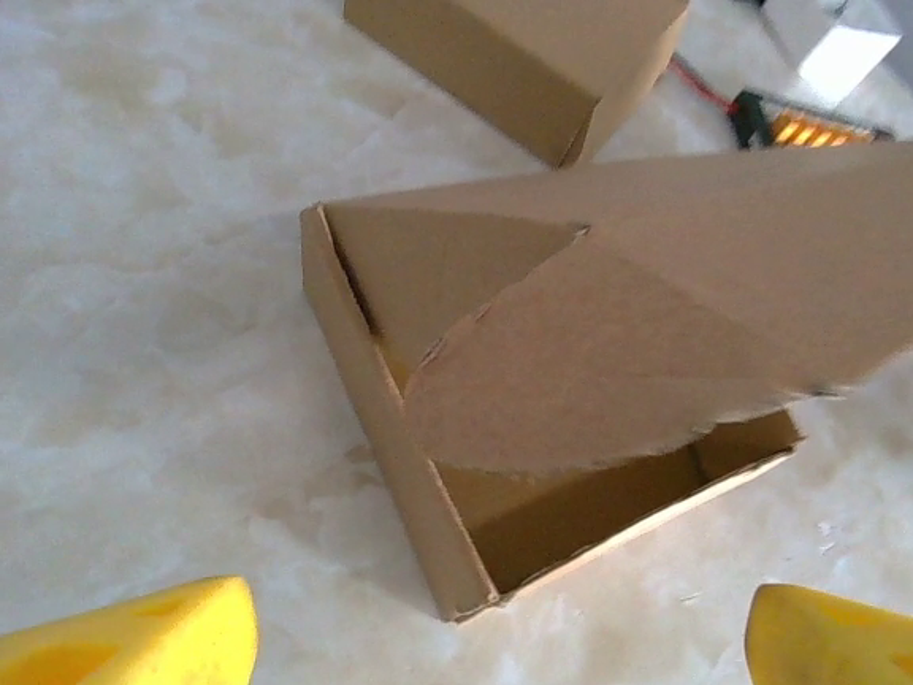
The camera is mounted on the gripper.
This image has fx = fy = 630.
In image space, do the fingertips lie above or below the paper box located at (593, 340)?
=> In the image, the fingertips are below the paper box located at (593, 340).
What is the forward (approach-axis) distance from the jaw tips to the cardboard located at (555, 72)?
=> The cardboard located at (555, 72) is 281 mm ahead.
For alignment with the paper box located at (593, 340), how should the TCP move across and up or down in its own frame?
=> In the end effector's frame, pointing the fingers straight at the paper box located at (593, 340) calls for a shift of 13 mm to the right and 38 mm up.
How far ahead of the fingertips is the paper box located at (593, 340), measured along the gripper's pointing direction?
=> Around 15 mm forward.
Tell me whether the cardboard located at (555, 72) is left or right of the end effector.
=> right
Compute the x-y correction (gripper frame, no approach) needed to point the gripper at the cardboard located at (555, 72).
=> The gripper should go 27 mm to the right and 77 mm up.
